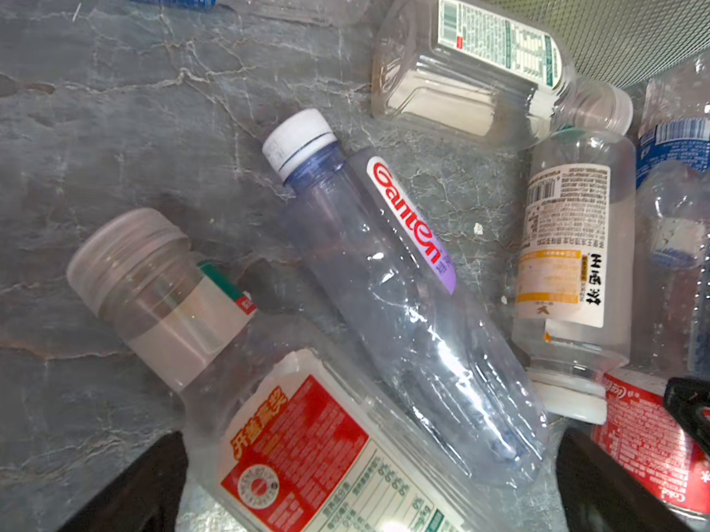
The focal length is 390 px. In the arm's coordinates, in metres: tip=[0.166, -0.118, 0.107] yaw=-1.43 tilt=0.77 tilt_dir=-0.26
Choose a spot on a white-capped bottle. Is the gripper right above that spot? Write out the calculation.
White-capped bottle: at (326, 475)
Where the gripper would land: (323, 419)
Error right in the picture ≈ 0.002 m
Error up in the picture ≈ -0.016 m
Picture right, in the arm's axes = (cos(yaw), sin(yaw)) = (cos(-1.43), sin(-1.43)) = (0.140, -0.990)
Picture up, in the arm's axes = (-sin(yaw), cos(yaw)) = (0.990, 0.140)
Move = error right * picture right + error up * picture up = 0.002 * (0.140, -0.990) + (-0.016) * (0.990, 0.140) = (-0.016, -0.004) m
New position = tip + move = (0.166, -0.118) + (-0.016, -0.004) = (0.150, -0.122) m
Length of the move = sqrt((-0.016)^2 + (-0.004)^2) = 0.016 m
Lined up (within 0.02 m)? 0.016 < 0.02, so yes
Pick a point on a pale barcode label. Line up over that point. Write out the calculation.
Pale barcode label: at (692, 127)
Where the gripper would land: (323, 419)
Error right in the picture ≈ 0.250 m
Error up in the picture ≈ 0.147 m
Picture right, in the arm's axes = (cos(yaw), sin(yaw)) = (cos(-1.43), sin(-1.43)) = (0.140, -0.990)
Picture up, in the arm's axes = (-sin(yaw), cos(yaw)) = (0.990, 0.140)
Move = error right * picture right + error up * picture up = 0.250 * (0.140, -0.990) + 0.147 * (0.990, 0.140) = (0.181, -0.227) m
New position = tip + move = (0.166, -0.118) + (0.181, -0.227) = (0.347, -0.345) m
Length of the move = sqrt(0.181^2 + (-0.227)^2) = 0.290 m
Already lined up (within 0.02 m)? 0.290 >= 0.02, so no
